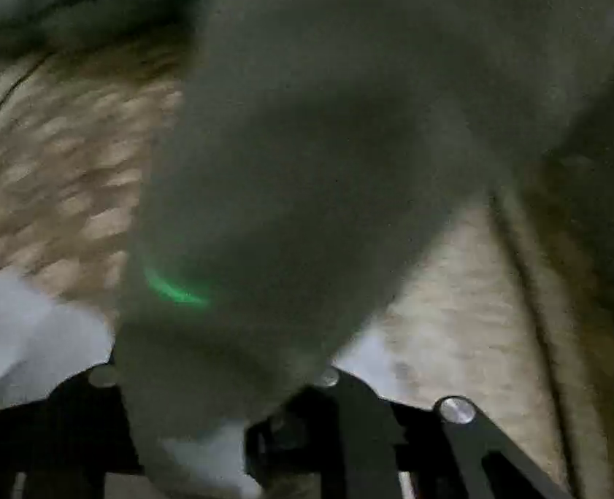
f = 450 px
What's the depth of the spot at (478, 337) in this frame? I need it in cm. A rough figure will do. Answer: 40 centimeters
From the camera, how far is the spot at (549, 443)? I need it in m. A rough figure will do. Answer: 0.33 meters
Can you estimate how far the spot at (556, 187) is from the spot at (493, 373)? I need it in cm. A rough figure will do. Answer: 26 centimeters
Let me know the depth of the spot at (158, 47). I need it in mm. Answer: 735 millimeters
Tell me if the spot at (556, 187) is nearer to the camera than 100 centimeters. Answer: Yes
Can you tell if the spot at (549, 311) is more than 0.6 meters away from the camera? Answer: No
